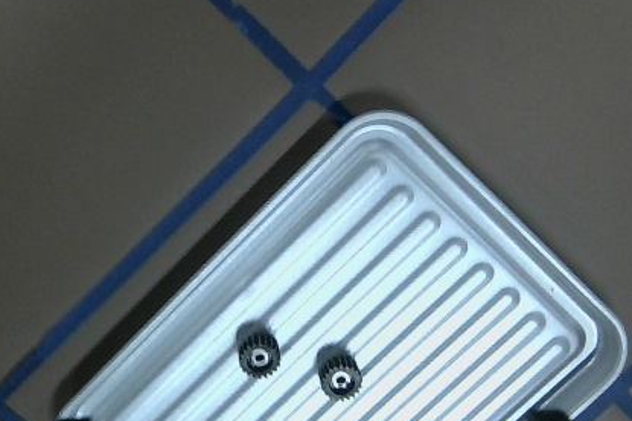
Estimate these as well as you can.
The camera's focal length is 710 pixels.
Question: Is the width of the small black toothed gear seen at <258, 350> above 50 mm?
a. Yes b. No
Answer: b

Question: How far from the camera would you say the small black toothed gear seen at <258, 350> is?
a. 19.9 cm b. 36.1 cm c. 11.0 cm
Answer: b

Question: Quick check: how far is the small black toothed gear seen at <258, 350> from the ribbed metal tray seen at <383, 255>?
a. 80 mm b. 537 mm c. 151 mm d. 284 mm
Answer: a

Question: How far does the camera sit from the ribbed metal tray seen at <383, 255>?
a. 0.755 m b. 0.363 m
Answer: b

